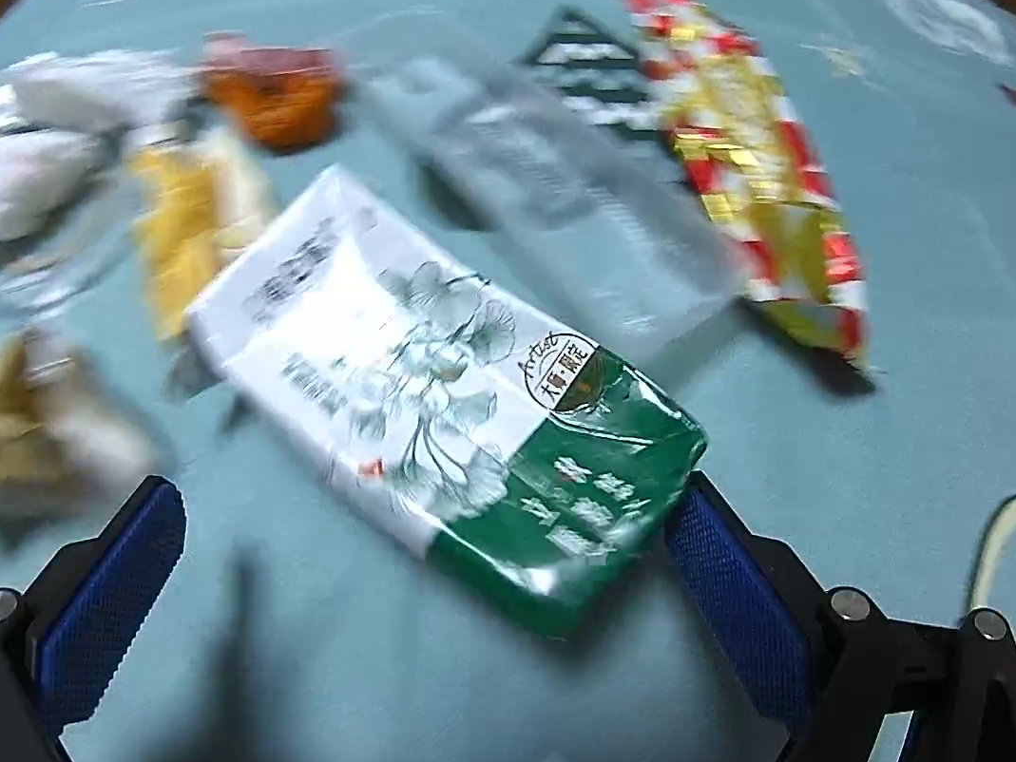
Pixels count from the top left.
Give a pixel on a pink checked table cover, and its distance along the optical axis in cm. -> I can't see the pink checked table cover here.
Find the red-and-gold wrapper and give the pixel. -> column 749, row 161
